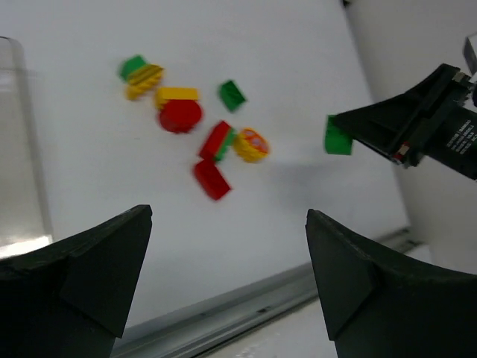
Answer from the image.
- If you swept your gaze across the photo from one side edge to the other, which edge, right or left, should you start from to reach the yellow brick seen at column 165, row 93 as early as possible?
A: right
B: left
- B
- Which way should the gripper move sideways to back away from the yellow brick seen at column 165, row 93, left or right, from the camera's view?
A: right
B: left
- A
